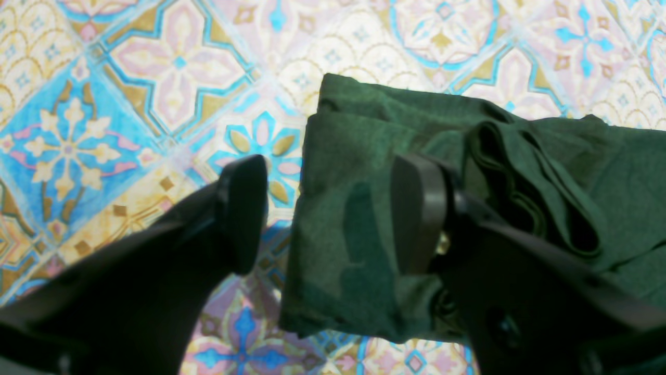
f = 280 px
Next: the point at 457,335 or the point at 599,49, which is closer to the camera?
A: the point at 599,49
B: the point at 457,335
B
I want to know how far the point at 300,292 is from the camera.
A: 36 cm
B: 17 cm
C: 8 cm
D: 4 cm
B
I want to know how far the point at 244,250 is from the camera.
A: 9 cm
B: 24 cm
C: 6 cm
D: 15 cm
A
